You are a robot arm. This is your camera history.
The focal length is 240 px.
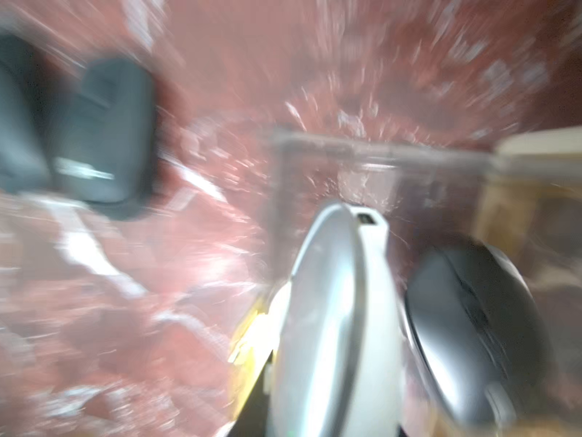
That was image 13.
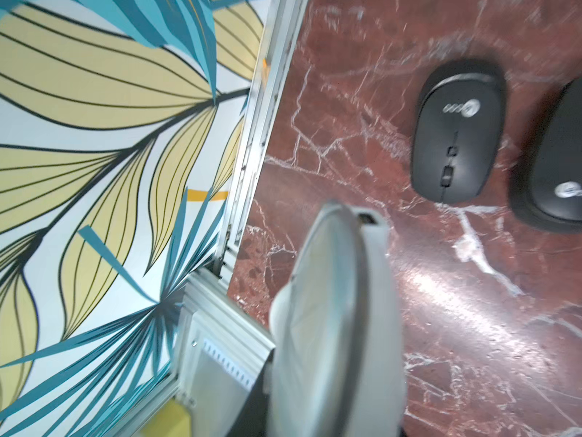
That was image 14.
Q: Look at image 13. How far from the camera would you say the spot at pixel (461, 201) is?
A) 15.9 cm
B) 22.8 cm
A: A
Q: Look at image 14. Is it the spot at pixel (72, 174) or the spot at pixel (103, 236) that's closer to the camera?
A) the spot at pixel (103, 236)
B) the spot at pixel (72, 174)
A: B
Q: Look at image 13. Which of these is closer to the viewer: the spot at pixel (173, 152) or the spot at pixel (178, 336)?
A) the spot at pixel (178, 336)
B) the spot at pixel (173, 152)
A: B
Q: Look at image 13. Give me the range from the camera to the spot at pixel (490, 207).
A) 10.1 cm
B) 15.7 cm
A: B
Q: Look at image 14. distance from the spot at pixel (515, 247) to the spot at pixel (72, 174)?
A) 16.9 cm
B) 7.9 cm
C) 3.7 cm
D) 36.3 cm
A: D
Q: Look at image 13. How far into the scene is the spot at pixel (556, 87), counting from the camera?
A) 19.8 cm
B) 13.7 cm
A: B
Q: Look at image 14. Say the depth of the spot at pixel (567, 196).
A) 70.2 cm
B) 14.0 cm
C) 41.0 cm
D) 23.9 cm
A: B
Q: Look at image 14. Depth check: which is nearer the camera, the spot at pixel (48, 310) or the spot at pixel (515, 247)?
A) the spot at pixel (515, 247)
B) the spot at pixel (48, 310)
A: A
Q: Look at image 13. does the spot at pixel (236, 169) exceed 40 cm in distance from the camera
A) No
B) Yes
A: A
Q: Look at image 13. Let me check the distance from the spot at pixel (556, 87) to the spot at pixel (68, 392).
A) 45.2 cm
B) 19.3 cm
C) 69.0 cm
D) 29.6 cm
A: A
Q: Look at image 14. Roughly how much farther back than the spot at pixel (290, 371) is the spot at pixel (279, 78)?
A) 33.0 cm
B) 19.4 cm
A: B
